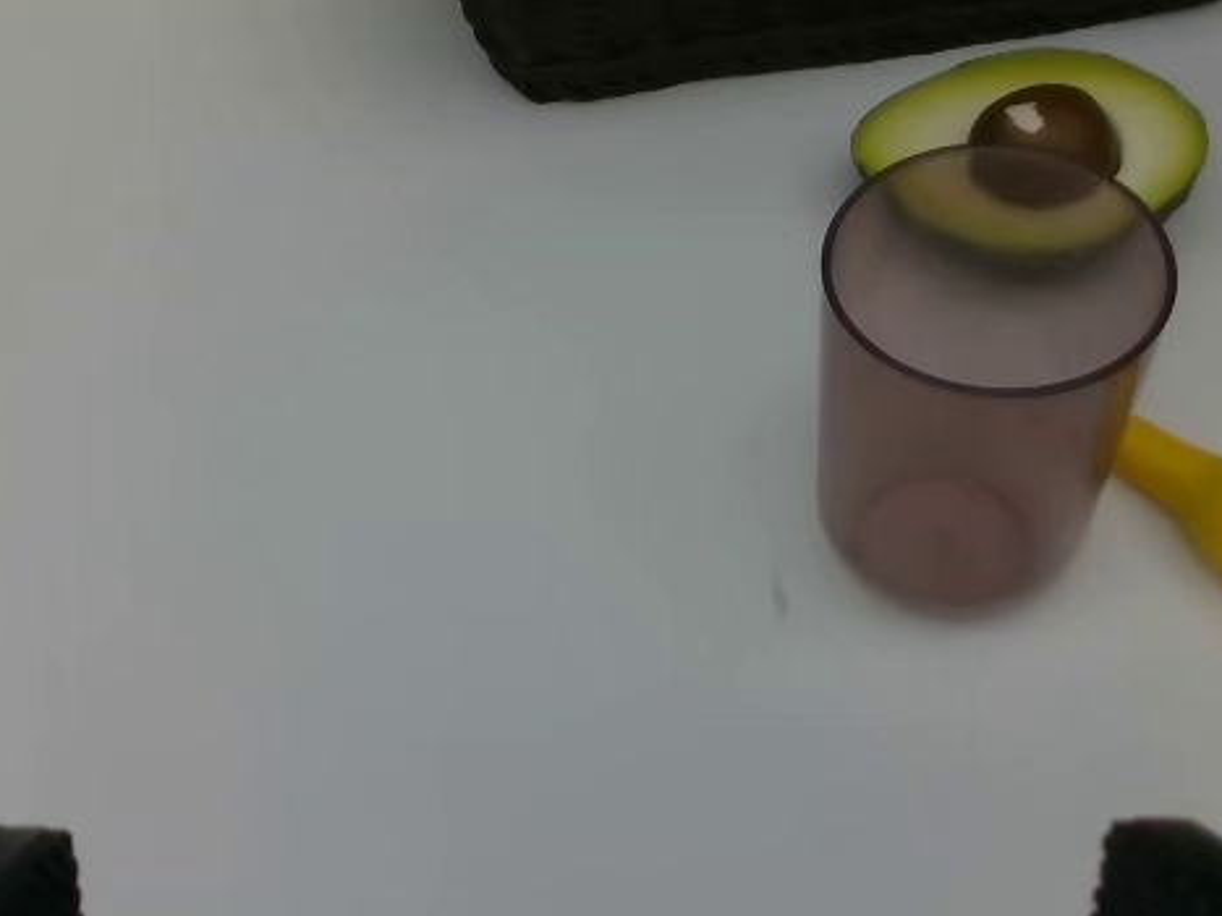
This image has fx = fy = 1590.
Prompt: If only the right half of the picture were kept, would the avocado be cropped out?
a. no b. yes
Response: a. no

Prompt: If I add a logo on one half, which half makes it overlap the avocado, right or left?
a. left b. right
Response: b. right

Prompt: Would a gripper entering from the right border of the photo reach the translucent mauve cup sooner than one entering from the left border?
a. yes b. no
Response: a. yes

Prompt: Starting from the middle of the photo, should the arm slide right or left to avoid the translucent mauve cup?
a. left b. right
Response: a. left

